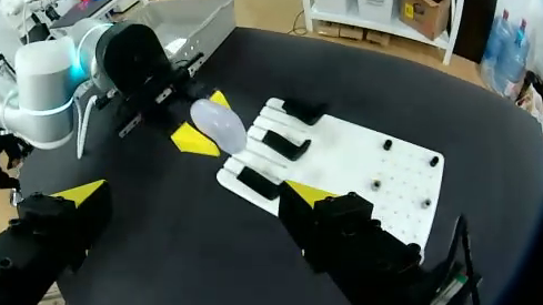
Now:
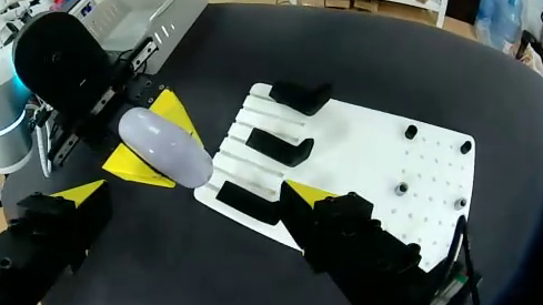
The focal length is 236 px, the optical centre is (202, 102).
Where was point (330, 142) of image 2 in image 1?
[323, 146]
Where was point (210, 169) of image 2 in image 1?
[244, 142]
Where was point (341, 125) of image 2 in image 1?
[333, 135]
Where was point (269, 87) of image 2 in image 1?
[281, 101]
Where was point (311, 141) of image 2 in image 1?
[309, 141]
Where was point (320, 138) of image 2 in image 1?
[316, 142]
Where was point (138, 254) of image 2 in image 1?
[162, 224]
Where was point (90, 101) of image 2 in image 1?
[154, 94]
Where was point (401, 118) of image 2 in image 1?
[381, 134]
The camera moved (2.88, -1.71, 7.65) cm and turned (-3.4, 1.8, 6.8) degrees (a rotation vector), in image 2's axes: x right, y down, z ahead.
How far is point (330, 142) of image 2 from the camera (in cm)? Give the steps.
Same point in image 1: (323, 146)
Lens distortion: too large to triangulate
Depth ≈ 20.6 cm
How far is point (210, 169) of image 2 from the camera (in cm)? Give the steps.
Same point in image 1: (244, 142)
Lens distortion: small
Without the rotation = (244, 142) rotated by (3.4, -1.8, -6.8) degrees = (240, 123)
Disparity in y = 123 − 169 = -46 px
Pixels from centre = 123 − 102 = 21 px
Depth = (focal length × move down − pixels from centre × move ahead) ÷ disparity = (236 × (-1.71) − 21 × 7.65) ÷ (-46) = (-403.56 − 160.65) ÷ (-46) = -564.21 ÷ (-46) = 12.3 cm
